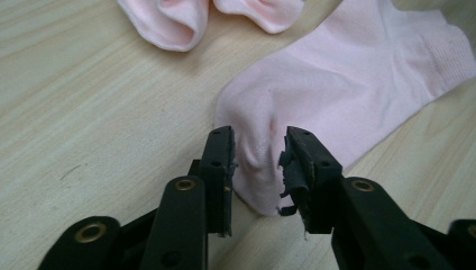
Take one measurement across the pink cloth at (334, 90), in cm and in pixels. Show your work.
Physical size ~ 7.7 cm
Opposite edges: (299, 40), (373, 146)
Size in pixels = sqrt((373 - 299)**2 + (146 - 40)**2) = 129 px
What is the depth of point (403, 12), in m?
0.175
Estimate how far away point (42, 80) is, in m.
0.121
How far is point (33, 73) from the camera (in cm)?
12.2
